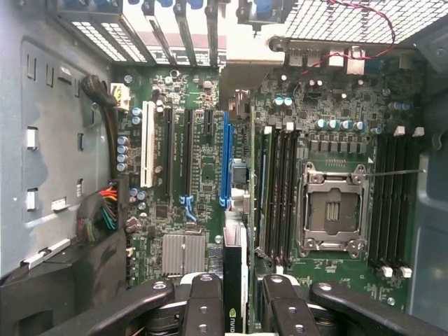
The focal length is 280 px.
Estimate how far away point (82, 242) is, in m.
0.219
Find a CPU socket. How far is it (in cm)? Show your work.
Position in the image: (332, 206)
Edge pixels: (331, 250), (333, 172)
Size in the image = √((333 - 331)² + (250 - 172)²) = 78 px
Physical size ≈ 8.3 cm
Distance from the camera = focal length × physical size / size in the image = 280 × 8.3 / 78 = 29.8 cm
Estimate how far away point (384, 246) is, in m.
0.296
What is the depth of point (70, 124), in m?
0.212
